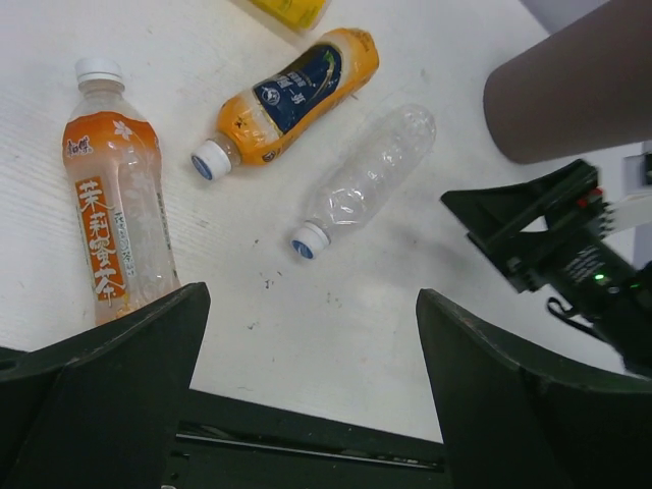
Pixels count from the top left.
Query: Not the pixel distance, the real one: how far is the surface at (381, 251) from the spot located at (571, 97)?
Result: 29.6 centimetres
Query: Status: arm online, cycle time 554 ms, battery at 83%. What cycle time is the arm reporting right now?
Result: 554 ms
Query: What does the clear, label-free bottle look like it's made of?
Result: Thin transparent plastic
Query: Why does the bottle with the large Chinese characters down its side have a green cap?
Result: Its cap is white, not green.
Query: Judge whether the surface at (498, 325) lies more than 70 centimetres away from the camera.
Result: nope
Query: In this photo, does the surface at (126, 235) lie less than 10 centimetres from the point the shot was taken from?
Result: nope
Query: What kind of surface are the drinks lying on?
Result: A flat, whitish tabletop
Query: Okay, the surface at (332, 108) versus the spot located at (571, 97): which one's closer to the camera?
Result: the surface at (332, 108)
